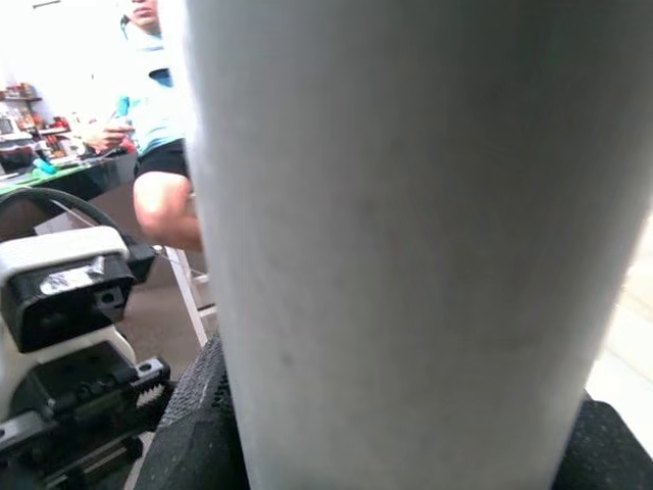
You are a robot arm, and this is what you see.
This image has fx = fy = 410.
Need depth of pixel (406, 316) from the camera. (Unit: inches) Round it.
Approximately 2 in
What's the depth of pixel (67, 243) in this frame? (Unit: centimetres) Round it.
Approximately 16 cm
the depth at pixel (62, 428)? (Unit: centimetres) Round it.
Approximately 17 cm
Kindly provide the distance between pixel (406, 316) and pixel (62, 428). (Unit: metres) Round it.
Approximately 0.18 m
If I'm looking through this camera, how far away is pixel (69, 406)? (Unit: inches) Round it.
Approximately 7 in
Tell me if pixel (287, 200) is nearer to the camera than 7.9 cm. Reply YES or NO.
YES
